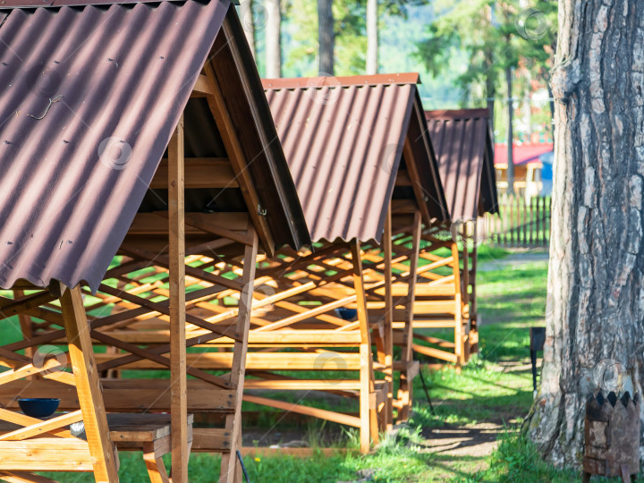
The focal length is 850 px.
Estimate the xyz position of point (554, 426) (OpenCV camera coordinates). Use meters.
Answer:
(1.99, 1.58, 7.35)

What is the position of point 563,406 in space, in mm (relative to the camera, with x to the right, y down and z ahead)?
(2068, 1411, 7336)

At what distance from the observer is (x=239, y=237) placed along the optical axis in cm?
628

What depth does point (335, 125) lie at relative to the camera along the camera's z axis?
957 cm

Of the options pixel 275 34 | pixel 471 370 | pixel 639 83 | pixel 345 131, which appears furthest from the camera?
pixel 275 34

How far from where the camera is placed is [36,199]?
390 centimetres

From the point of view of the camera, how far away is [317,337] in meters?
8.98

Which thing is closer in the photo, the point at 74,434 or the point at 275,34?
the point at 74,434

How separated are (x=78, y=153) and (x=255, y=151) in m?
1.87

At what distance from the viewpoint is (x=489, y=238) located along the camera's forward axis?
32002 millimetres

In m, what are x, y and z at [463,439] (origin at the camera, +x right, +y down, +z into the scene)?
(1.63, 2.28, 9.88)

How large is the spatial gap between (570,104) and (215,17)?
12.2ft

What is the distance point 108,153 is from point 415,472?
5.15m

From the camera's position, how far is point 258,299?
1090cm

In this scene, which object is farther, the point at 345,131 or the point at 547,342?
the point at 345,131

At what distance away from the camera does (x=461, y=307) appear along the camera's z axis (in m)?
13.9

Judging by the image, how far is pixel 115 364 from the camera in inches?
251

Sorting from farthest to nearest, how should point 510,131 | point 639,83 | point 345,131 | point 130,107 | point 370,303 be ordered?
1. point 510,131
2. point 370,303
3. point 345,131
4. point 639,83
5. point 130,107

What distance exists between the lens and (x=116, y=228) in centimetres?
374

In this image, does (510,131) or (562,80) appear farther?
(510,131)

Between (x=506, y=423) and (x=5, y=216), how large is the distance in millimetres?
7786

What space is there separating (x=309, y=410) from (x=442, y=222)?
4687 mm

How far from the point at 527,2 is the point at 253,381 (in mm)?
29142
